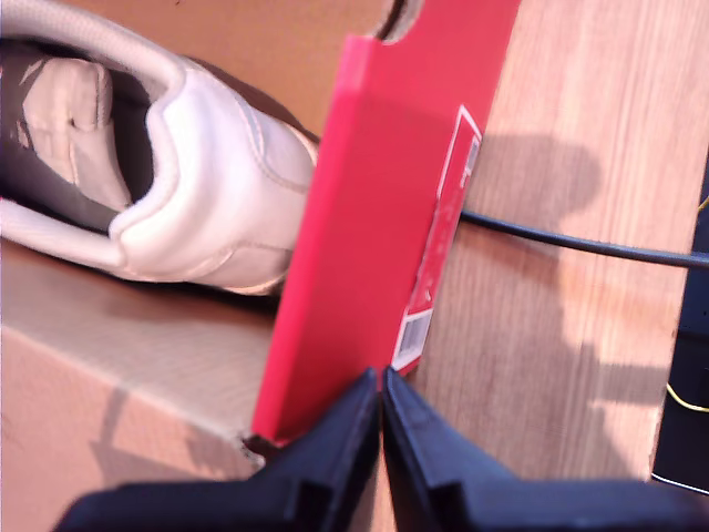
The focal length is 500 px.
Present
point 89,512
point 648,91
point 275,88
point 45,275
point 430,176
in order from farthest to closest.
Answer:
point 275,88
point 648,91
point 45,275
point 430,176
point 89,512

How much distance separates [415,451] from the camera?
0.087 metres

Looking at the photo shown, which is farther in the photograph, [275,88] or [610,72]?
[275,88]

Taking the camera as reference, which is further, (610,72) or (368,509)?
(610,72)

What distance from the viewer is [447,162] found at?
146mm

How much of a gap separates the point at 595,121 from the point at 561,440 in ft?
0.394

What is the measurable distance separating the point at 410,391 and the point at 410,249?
3.9 centimetres

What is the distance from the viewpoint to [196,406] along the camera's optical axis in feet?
0.328

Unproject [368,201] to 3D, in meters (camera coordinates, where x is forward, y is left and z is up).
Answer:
(0.099, 0.000, 0.015)

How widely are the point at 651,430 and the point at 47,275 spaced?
0.685 feet

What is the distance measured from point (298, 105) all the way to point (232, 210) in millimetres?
106

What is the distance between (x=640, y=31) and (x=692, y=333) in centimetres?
84.0

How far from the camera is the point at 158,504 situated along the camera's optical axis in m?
0.055

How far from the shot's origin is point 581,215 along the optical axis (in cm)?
18.9

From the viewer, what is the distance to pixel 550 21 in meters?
0.197

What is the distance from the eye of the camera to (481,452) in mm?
87

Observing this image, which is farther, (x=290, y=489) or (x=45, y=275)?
(x=45, y=275)

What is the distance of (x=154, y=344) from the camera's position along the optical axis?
0.423ft

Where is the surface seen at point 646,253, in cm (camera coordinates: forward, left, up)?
(17.8, -9.8, 0.8)

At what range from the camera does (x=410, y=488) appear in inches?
3.48

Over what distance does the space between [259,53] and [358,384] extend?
18.3 cm

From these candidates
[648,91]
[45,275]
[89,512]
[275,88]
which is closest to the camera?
[89,512]

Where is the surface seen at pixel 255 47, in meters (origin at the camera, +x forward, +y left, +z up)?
(0.239, 0.053, 0.109)
